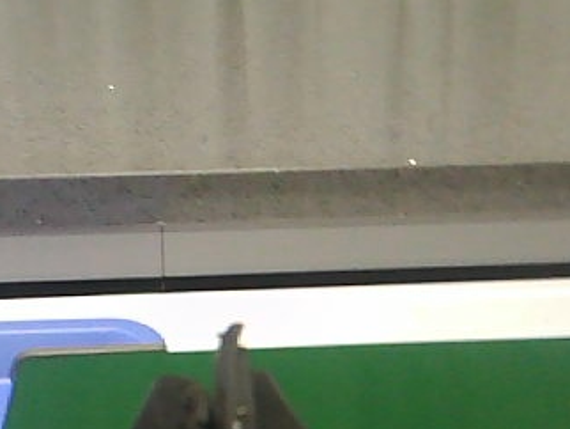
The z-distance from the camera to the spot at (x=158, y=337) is 521 mm.
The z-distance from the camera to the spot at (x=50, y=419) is 395 mm.
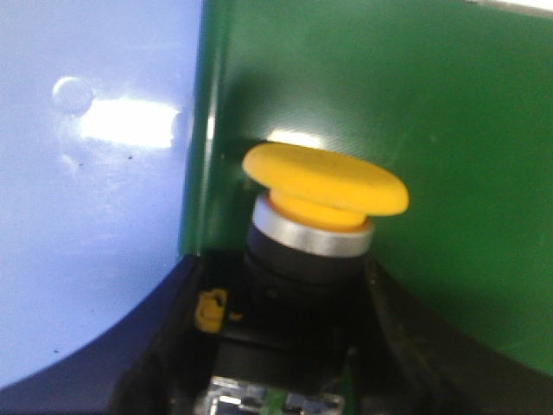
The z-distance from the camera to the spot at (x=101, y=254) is 192 mm.
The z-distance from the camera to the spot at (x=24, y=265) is 190 mm.
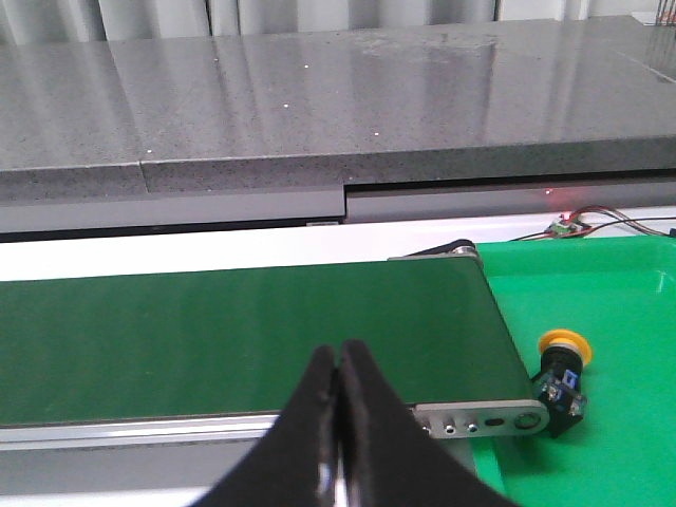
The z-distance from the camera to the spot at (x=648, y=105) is 633 mm.
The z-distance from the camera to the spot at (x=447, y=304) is 393 mm.
